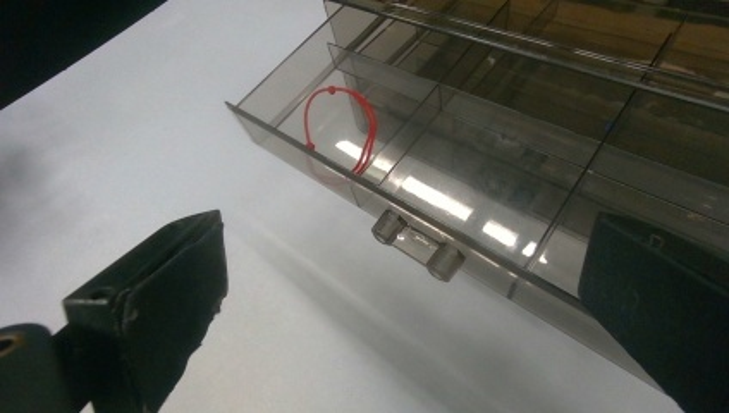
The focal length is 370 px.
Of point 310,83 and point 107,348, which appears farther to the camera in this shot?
point 310,83

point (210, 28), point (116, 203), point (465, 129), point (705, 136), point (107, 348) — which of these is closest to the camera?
point (107, 348)

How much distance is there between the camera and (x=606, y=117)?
0.481ft

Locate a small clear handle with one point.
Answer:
(416,243)

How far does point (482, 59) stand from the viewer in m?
0.164

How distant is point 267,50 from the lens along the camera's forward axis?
1.202 ft

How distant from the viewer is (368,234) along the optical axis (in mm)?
237

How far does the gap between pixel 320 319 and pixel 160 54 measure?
0.356 meters

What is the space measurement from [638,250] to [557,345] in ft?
0.434

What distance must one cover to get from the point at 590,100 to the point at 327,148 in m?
0.179

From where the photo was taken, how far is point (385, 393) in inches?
7.40

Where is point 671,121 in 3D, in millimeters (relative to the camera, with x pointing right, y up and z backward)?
(110, 31, -131)

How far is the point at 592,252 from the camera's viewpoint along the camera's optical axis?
8.6 centimetres

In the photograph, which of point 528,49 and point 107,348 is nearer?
point 107,348

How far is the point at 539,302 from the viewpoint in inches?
4.63

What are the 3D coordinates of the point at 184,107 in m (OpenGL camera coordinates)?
(-0.165, 0.092, -0.344)

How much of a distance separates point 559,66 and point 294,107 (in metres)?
0.130

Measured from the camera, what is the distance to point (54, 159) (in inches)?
13.39
